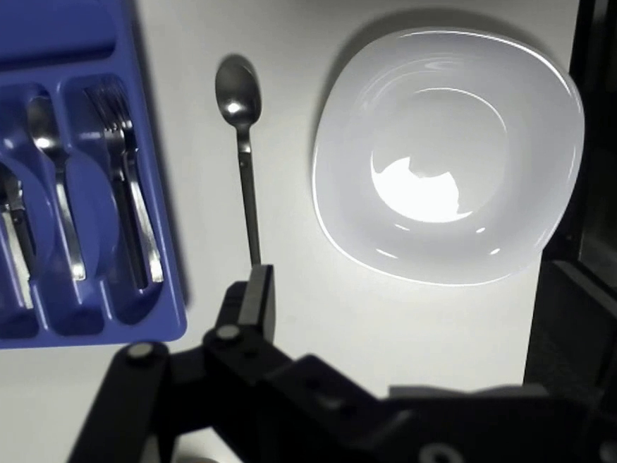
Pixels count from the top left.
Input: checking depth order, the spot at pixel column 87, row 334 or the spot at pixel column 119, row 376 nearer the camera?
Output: The spot at pixel column 119, row 376
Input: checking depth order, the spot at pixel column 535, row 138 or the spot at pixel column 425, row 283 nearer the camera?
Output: The spot at pixel column 535, row 138
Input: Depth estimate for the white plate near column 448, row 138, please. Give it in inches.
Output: Roughly 16.7 inches
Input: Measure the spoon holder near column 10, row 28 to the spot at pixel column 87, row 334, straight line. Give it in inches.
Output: Roughly 11.5 inches
